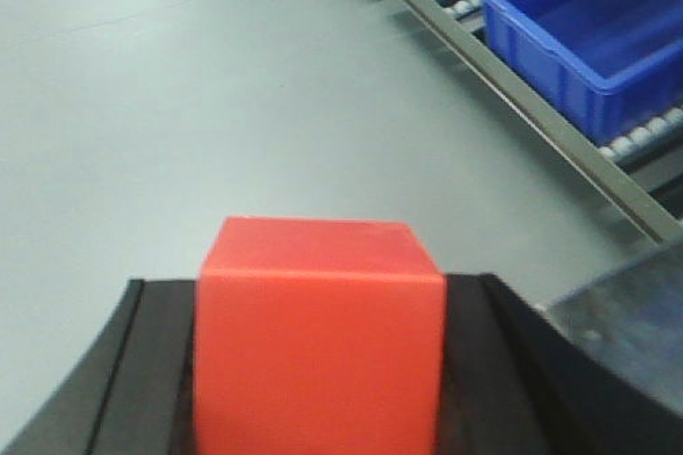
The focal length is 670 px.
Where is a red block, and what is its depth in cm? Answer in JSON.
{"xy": [321, 313], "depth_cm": 9.5}
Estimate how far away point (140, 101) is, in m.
1.568
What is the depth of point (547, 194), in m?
1.265
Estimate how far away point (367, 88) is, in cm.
151.2
